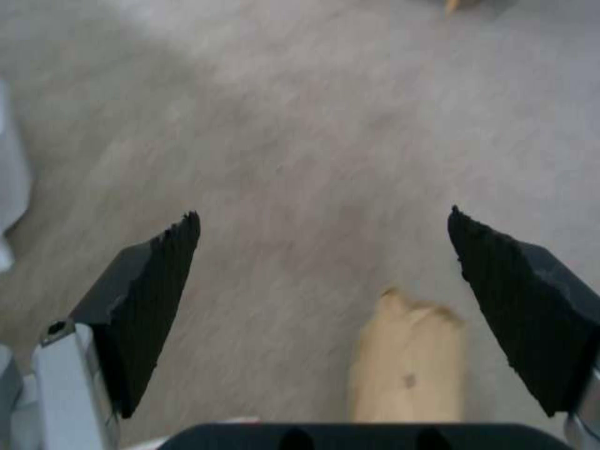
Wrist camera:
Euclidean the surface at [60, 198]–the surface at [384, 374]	57.3 centimeters.
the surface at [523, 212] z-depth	51.1 centimeters.
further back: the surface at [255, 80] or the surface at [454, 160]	The surface at [255, 80].
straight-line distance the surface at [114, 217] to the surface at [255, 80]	41.5 centimeters.
